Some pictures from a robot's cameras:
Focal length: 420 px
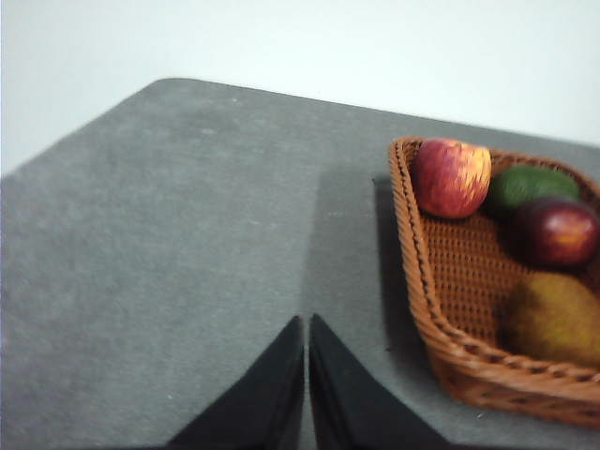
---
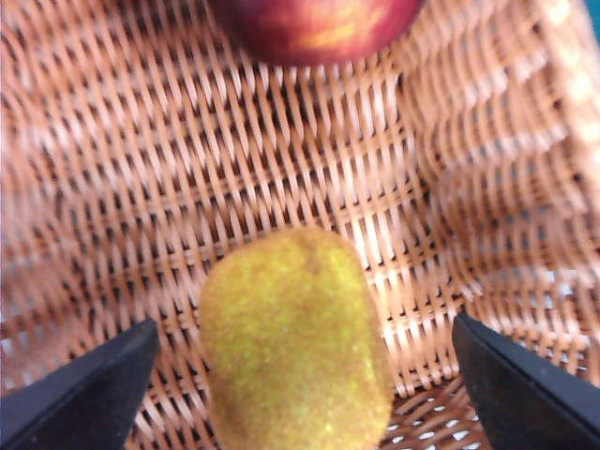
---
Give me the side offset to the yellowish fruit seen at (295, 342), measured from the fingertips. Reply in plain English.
About 0.004m left.
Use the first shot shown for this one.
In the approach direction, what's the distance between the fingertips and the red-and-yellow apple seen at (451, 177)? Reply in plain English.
About 0.254m.
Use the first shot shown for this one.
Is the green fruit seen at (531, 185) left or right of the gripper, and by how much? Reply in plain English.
About 0.198m right.
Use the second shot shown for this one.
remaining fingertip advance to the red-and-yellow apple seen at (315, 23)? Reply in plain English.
It's 0.025m.
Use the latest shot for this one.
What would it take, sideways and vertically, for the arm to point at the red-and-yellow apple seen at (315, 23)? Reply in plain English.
I'd say 0.001m right and 0.082m up.
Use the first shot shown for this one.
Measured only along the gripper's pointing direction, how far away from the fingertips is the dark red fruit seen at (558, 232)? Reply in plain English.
Approx. 0.201m.
